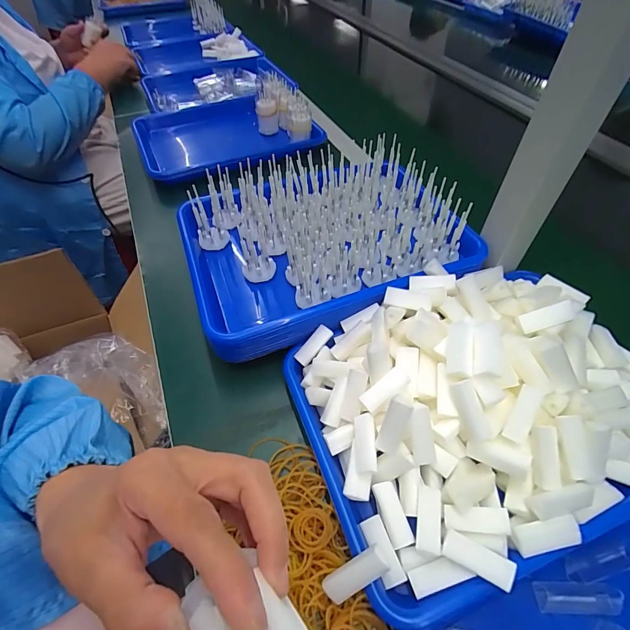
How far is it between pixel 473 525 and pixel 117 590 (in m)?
0.238

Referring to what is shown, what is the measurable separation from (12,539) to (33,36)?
47.37 inches

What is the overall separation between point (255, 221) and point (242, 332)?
0.631 ft

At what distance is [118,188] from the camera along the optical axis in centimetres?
92.0

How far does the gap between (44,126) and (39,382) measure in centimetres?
71.6

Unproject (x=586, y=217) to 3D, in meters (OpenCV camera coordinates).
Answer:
(0.769, -0.277, 1.007)

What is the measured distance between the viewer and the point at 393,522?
0.279 metres

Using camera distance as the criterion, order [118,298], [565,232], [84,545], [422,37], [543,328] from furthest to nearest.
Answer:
[422,37] → [565,232] → [118,298] → [543,328] → [84,545]

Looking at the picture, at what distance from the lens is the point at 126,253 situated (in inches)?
41.78

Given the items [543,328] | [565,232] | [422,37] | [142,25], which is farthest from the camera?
[422,37]

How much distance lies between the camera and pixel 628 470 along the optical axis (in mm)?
295

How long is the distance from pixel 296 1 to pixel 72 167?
2038 millimetres

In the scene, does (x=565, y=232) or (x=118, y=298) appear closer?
(x=118, y=298)

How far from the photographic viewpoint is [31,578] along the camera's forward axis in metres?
0.186

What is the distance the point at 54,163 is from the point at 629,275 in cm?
151.1

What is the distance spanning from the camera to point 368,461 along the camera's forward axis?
0.281 metres

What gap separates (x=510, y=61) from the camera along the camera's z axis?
4.285 feet

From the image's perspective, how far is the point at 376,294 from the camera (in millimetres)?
371

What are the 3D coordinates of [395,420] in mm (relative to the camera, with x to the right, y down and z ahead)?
(63, 82, 278)

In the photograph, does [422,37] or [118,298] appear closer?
[118,298]

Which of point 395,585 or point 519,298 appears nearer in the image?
point 395,585

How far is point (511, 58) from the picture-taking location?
1.295 metres

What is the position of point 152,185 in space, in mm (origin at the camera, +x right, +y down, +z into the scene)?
(-274, -218, 599)
